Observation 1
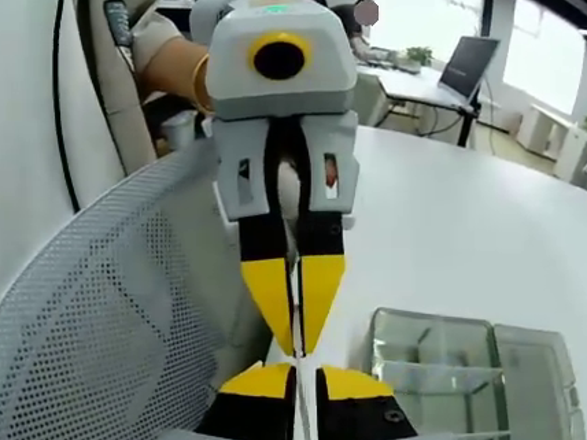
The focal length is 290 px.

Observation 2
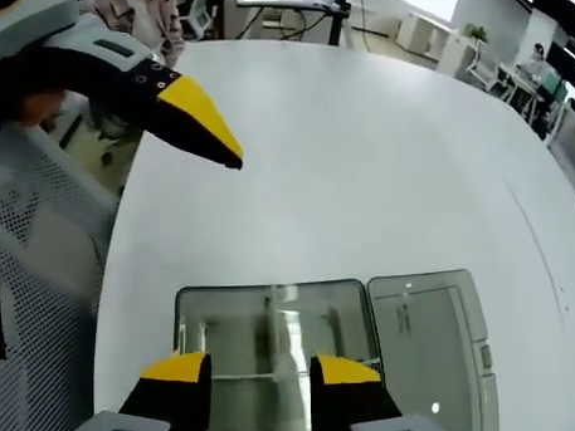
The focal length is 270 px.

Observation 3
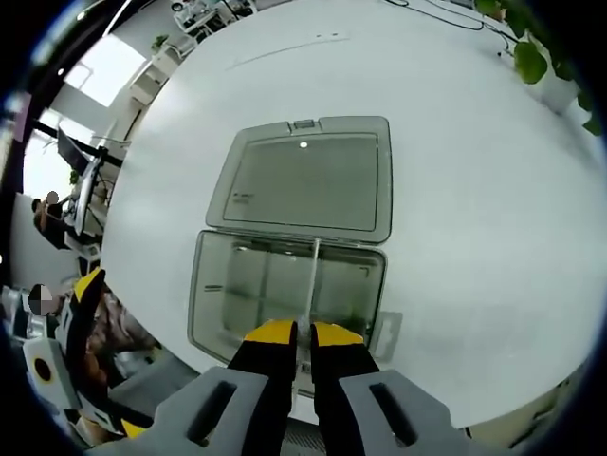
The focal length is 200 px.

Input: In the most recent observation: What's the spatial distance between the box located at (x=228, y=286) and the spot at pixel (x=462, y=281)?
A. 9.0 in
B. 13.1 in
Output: A
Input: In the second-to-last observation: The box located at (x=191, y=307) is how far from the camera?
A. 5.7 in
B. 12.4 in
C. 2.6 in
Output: A
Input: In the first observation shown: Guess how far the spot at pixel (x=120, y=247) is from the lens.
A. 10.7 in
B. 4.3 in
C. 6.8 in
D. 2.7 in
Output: C
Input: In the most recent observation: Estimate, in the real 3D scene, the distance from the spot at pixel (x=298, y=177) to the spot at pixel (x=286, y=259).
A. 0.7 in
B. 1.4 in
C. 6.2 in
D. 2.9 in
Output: D
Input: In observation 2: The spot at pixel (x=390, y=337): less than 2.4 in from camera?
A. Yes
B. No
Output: B
